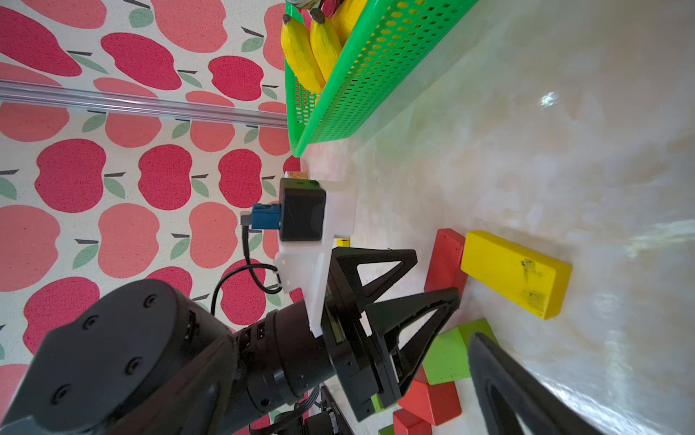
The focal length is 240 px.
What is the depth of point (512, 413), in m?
0.079
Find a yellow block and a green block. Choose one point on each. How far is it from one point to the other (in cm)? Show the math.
Yellow block: at (525, 275), depth ≈ 14.7 cm
Green block: at (445, 363), depth ≈ 18.9 cm
Difference in the image plane ≈ 8.1 cm
Depth difference = 18.9 − 14.7 = 4.2 cm
Distance = √(difference in the image plane² + depth difference²) = √(8.1² + 4.2²) = 9.1 cm
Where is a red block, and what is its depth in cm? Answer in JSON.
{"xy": [445, 274], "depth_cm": 20.6}
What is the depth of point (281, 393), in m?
0.160
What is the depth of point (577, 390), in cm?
13.7
